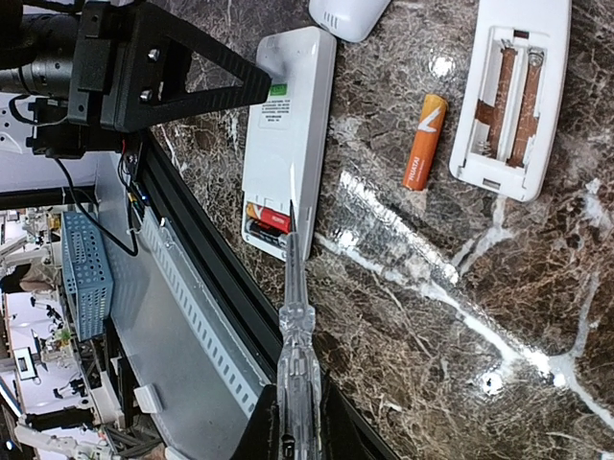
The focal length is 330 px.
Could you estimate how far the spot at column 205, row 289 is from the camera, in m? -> Around 0.291 metres.
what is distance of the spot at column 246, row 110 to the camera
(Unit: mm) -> Somewhere near 227 millimetres.
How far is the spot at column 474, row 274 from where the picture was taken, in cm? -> It's 12.8 centimetres away.
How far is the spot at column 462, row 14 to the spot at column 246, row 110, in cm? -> 16.0 centimetres
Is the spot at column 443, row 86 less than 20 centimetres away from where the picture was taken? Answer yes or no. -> Yes
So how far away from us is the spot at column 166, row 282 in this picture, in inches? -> Approximately 14.3 inches.
